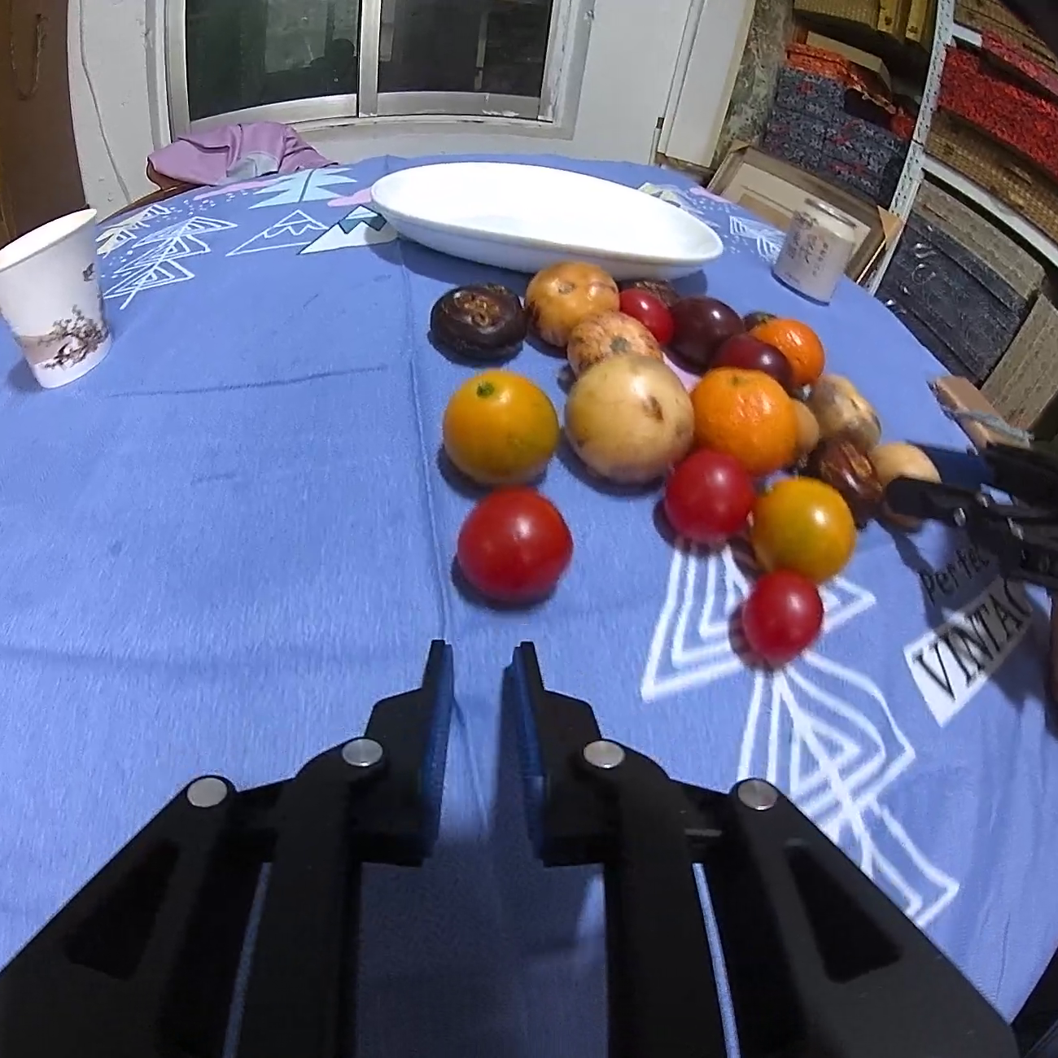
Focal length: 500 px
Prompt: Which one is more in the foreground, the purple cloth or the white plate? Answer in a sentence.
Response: Measured from the camera, the closer of the purple cloth and the white plate is the white plate.

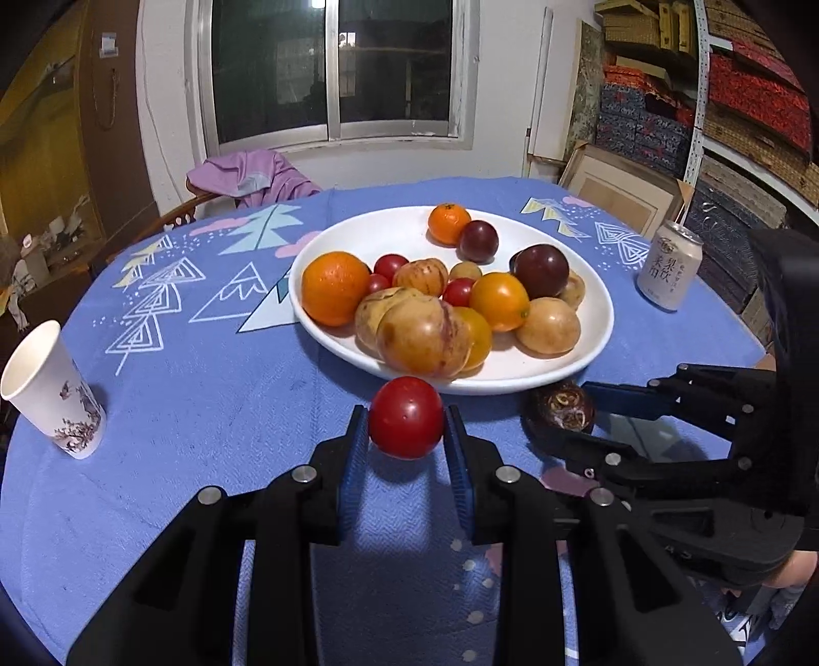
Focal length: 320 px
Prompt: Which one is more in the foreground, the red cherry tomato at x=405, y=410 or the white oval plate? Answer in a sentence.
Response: Measured from the camera, the closer of the red cherry tomato at x=405, y=410 and the white oval plate is the red cherry tomato.

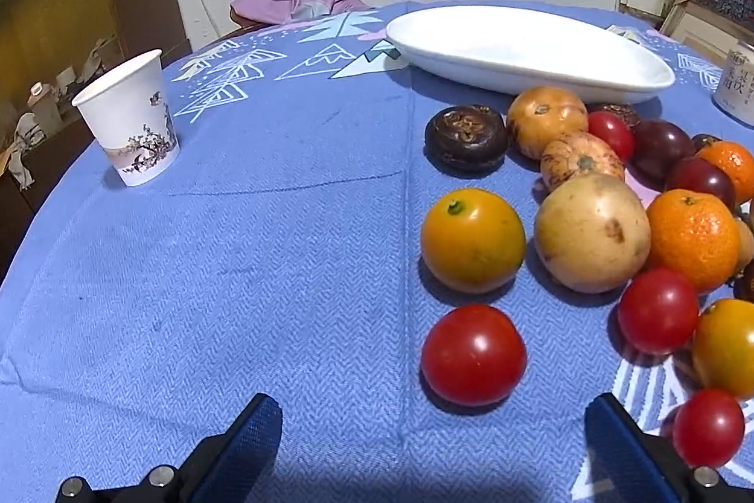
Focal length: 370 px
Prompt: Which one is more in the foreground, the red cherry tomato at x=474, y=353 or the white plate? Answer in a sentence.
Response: Measured from the camera, the closer of the red cherry tomato at x=474, y=353 and the white plate is the red cherry tomato.

